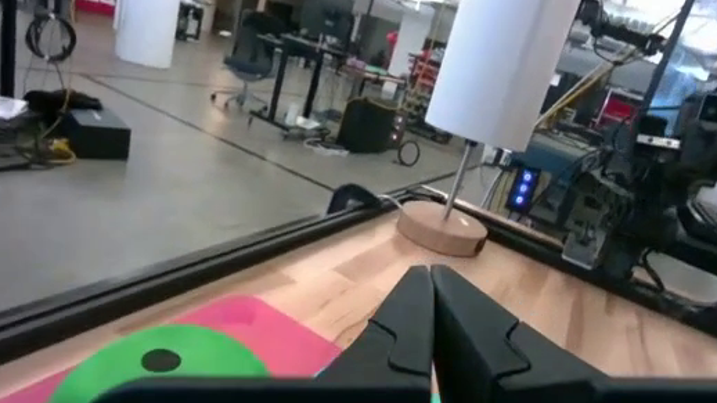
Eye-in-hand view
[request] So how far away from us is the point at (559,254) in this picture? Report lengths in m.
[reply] Looks like 0.732 m.
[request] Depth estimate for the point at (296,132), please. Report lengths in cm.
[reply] It's 458.0 cm away.
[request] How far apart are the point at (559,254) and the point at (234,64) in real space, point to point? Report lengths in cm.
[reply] roughly 476.5 cm
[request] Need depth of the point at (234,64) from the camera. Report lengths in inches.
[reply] Roughly 193.5 in.
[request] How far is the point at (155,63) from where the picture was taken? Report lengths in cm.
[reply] Close to 536.1 cm.
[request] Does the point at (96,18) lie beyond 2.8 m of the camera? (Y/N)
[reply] Y.
